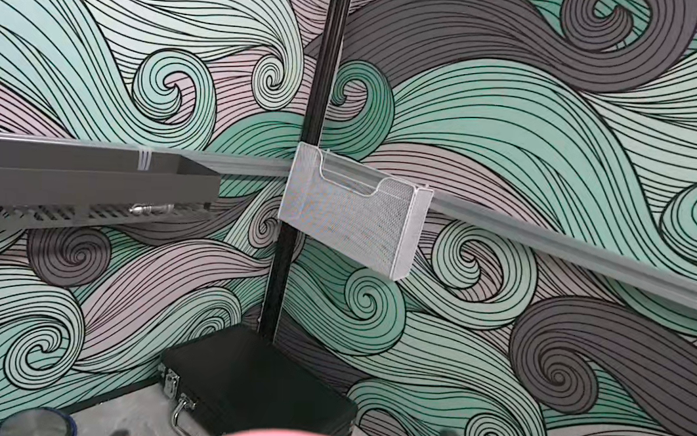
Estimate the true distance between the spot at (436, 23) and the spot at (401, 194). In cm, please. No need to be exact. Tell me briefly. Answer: Around 28cm.
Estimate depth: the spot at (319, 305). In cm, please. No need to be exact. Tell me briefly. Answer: Estimated at 96cm.
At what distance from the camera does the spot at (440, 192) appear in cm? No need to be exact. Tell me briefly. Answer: 78cm or so.
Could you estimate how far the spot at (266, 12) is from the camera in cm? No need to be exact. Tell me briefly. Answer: Estimated at 74cm.
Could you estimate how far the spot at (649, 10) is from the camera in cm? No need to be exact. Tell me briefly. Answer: About 62cm from the camera.
